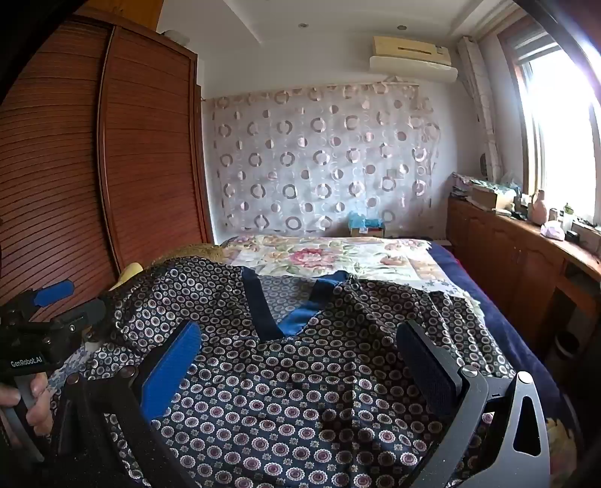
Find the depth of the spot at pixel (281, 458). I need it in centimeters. roughly 15.1cm
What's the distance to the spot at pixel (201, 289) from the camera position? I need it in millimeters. roughly 451mm
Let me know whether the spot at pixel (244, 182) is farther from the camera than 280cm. no
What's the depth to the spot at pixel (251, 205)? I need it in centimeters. roughly 220.1cm
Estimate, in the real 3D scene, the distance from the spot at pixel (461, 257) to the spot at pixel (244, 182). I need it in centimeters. roughly 201.2cm
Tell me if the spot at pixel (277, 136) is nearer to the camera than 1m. no
